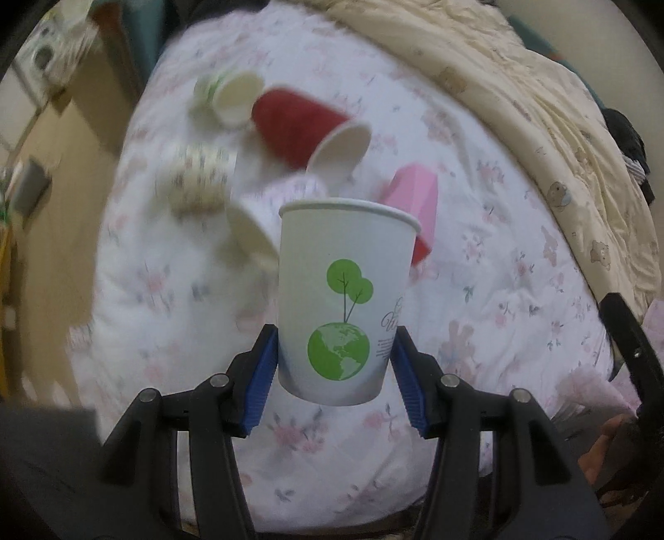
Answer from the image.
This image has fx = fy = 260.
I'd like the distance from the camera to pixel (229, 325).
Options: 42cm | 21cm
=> 21cm
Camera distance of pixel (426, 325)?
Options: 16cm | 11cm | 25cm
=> 25cm
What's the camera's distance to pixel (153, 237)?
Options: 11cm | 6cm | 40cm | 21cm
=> 21cm
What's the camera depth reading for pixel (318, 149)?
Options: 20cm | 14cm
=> 20cm
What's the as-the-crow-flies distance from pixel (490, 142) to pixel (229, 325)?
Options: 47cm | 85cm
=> 47cm
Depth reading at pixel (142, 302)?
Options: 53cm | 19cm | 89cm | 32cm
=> 19cm
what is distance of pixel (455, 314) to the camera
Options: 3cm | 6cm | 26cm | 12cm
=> 26cm
